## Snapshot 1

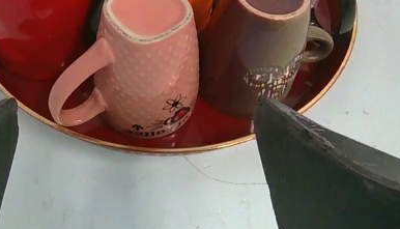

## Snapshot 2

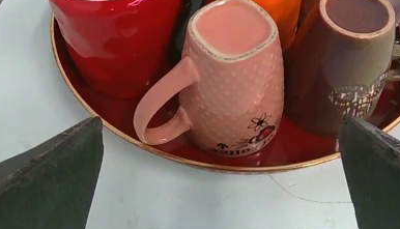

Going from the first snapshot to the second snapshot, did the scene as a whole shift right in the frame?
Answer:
yes
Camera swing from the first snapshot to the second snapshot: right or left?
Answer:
left
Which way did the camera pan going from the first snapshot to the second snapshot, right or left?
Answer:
left
